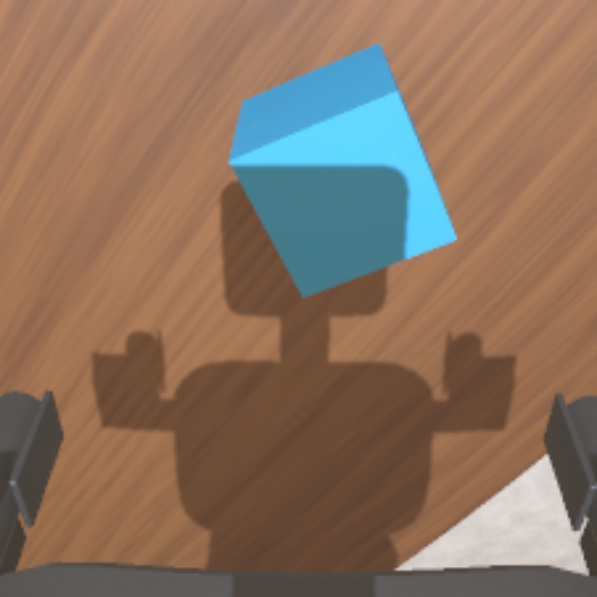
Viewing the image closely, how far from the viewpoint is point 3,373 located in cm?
29.7

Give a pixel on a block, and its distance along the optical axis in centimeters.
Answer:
(339, 173), 19.3 centimeters

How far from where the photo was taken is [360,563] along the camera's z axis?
0.367 meters

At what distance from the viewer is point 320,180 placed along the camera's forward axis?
195 millimetres

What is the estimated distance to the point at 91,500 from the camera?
0.342 metres

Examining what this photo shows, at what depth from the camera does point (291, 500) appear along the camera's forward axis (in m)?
0.338
